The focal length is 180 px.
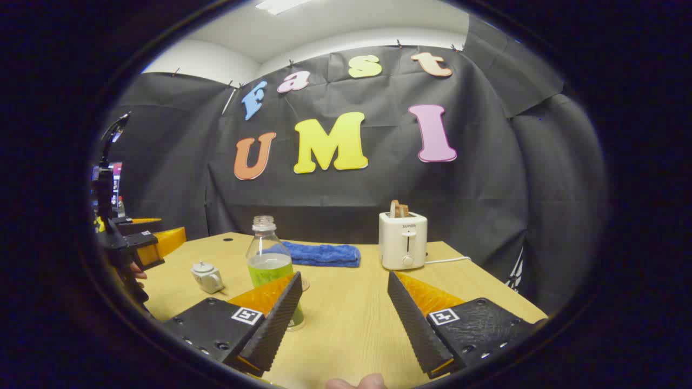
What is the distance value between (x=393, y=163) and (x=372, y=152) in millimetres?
107

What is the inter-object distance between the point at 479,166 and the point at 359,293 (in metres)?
0.662

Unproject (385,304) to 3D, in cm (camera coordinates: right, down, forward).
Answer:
(7.4, 23.7, 27.9)

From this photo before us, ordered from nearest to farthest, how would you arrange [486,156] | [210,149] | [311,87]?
[486,156]
[311,87]
[210,149]

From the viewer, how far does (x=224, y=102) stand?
1.100 m

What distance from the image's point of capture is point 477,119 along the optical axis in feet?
1.699

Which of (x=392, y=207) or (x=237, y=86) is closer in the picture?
(x=392, y=207)

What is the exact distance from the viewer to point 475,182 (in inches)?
21.60

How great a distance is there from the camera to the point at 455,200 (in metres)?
0.590

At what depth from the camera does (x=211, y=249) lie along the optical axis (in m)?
0.550

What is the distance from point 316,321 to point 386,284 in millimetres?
202

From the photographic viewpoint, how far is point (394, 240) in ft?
1.409

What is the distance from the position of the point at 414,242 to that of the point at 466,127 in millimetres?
584

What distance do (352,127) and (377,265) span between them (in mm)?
651

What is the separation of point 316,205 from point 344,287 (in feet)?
1.521

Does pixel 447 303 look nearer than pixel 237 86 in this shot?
Yes

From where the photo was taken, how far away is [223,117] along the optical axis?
109.0 cm

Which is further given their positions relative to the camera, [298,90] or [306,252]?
[298,90]

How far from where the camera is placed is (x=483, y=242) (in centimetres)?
53.5

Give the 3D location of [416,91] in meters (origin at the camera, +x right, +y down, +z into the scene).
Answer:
(0.332, -0.594, 0.636)

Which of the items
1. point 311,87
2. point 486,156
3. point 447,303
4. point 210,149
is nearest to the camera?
point 447,303

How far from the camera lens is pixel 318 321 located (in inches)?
8.91

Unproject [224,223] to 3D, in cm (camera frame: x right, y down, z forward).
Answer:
(-86.1, 19.7, 97.7)
